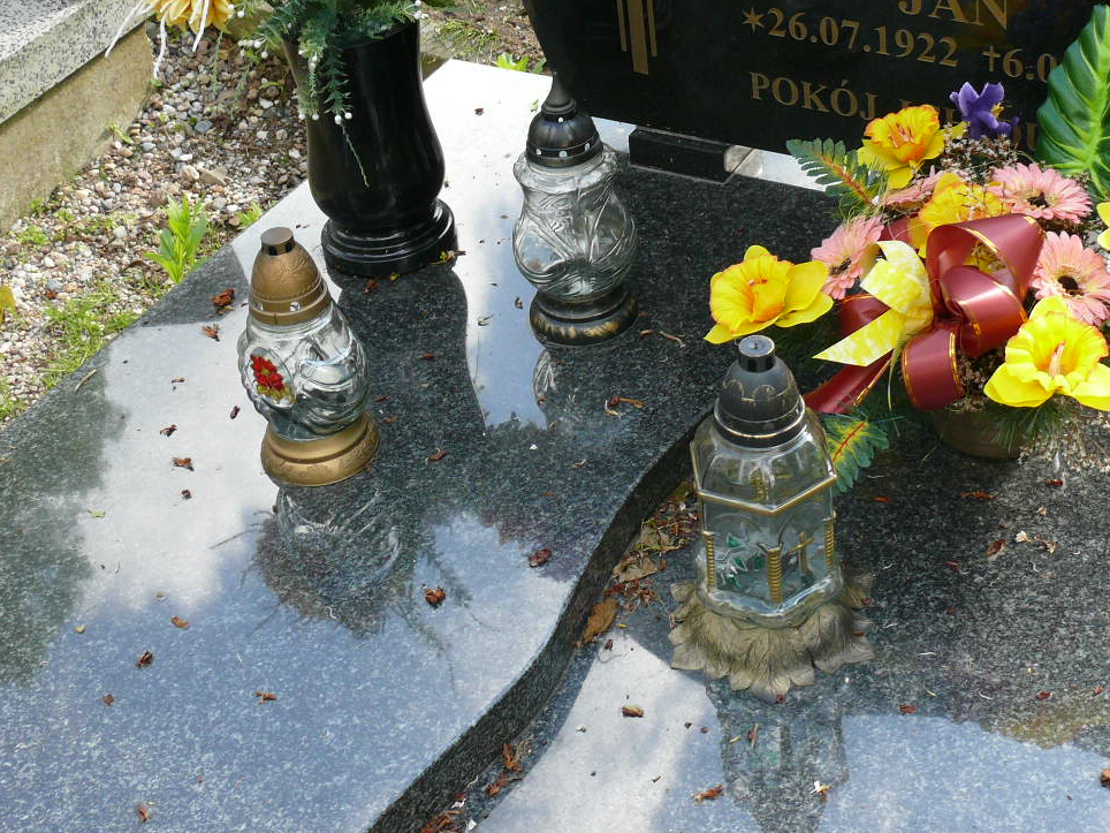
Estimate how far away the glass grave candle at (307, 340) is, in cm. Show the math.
Edge pixels: (270, 228), (335, 482)
True span ≈ 23.7 cm
Span in the image = √((335 - 270)² + (482 - 228)²) = 262 px
Focal length ≈ 1860 px
Depth = focal length · true span / span in the image = 1860 · 23.7 / 262 = 168.3 cm
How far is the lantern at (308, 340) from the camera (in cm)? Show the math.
Edge pixels: (268, 228), (332, 483)
True span ≈ 23.7 cm
Span in the image = √((332 - 268)² + (483 - 228)²) = 263 px
Depth = focal length · true span / span in the image = 1860 · 23.7 / 263 = 167.6 cm
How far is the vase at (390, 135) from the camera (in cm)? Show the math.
Edge pixels: (353, 46), (396, 275)
True span ≈ 24.6 cm
Span in the image = √((396 - 353)² + (275 - 46)²) = 233 px
Depth = focal length · true span / span in the image = 1860 · 24.6 / 233 = 196.4 cm
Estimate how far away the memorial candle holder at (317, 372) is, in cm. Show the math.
Edge pixels: (269, 228), (332, 482)
True span ≈ 23.6 cm
Span in the image = √((332 - 269)² + (482 - 228)²) = 262 px
Depth = focal length · true span / span in the image = 1860 · 23.6 / 262 = 167.5 cm
